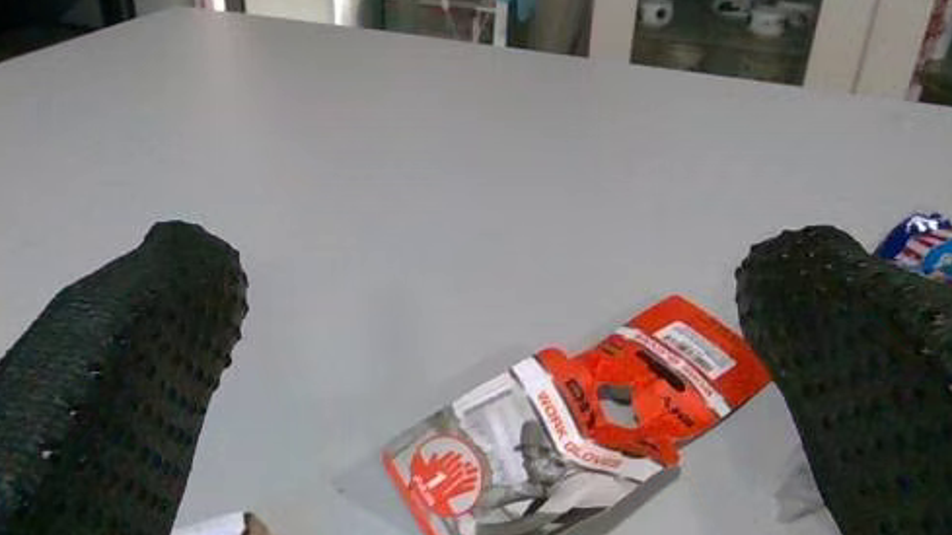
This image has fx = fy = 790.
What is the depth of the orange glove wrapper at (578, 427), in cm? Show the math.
Real span ≈ 5.9 cm
Edge pixels: (535, 353), (622, 503)
Span in the image = √((622 - 535)² + (503 - 353)²) = 173 px
Distance = focal length · real span / span in the image = 790 · 5.9 / 173 = 26.9 cm
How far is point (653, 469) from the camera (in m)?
0.24
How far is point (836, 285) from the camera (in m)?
0.08
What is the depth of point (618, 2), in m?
1.08
